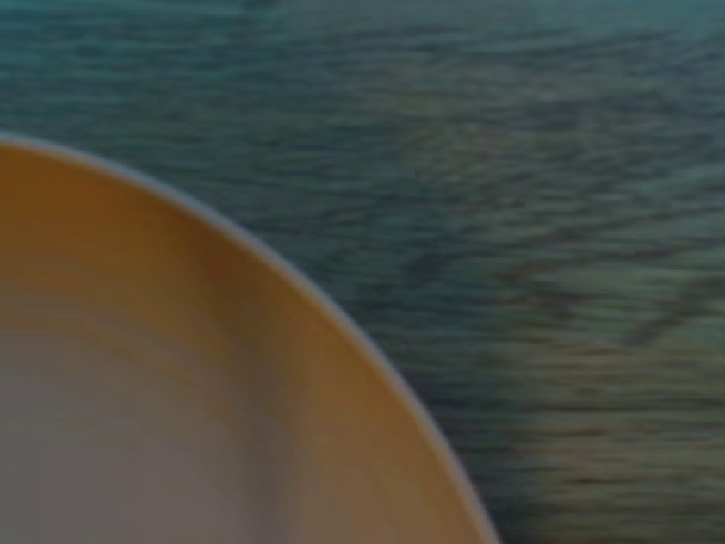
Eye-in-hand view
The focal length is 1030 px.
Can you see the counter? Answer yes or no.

Yes.

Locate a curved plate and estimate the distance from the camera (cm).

column 83, row 491, 17.2cm

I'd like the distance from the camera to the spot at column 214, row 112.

Approx. 17.7cm.

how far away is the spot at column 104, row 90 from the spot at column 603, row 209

Approx. 8.7cm.

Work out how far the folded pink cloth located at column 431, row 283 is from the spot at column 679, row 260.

Not in frame.

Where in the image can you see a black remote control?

No black remote control in view.

